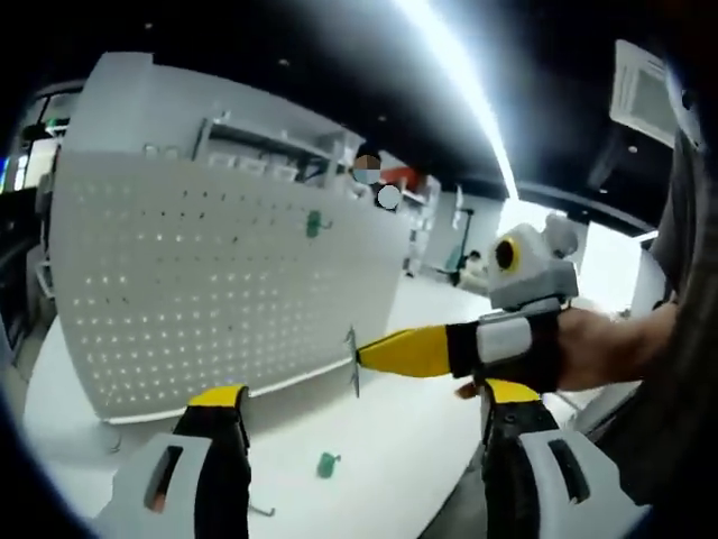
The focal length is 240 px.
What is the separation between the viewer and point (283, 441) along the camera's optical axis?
11.35 inches

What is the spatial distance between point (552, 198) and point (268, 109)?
5.42m

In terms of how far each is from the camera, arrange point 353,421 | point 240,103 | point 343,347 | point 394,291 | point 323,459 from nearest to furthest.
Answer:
point 323,459 → point 353,421 → point 343,347 → point 394,291 → point 240,103

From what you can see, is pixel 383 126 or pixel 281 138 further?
pixel 383 126

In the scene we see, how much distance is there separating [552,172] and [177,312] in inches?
193.54

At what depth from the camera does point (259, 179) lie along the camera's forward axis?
27.7cm

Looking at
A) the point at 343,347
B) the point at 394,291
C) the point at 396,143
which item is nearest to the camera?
the point at 343,347

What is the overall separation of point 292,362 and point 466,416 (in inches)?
15.21

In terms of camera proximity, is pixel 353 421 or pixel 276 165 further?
pixel 276 165

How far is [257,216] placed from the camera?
294 mm

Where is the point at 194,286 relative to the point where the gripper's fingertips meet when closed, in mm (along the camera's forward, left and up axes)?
(125, 211, 35)

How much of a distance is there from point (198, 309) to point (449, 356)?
301mm

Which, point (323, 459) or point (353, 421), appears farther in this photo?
point (353, 421)

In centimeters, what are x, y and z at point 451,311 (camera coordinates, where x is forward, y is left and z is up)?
(120.5, -47.6, -19.6)

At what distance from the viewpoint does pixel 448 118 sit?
8.817 feet

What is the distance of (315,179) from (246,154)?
108.5 centimetres

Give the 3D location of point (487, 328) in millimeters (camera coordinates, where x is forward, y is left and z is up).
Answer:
(111, -65, -28)

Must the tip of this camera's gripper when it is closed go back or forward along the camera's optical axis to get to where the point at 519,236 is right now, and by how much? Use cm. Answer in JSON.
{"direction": "forward", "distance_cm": 2.6}

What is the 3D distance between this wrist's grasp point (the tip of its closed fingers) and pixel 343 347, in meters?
0.44

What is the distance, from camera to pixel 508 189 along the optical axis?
13.432 feet

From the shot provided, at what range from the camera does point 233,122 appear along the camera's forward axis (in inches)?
62.47

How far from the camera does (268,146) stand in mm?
2275

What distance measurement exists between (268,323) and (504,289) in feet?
1.10

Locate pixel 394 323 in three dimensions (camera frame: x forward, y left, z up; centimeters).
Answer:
(88.3, -12.0, -18.4)

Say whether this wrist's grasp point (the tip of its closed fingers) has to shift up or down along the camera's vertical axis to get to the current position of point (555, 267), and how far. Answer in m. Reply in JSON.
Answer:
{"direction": "up", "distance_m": 0.055}

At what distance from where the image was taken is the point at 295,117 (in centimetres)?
254.5

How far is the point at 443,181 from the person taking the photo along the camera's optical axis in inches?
196.44
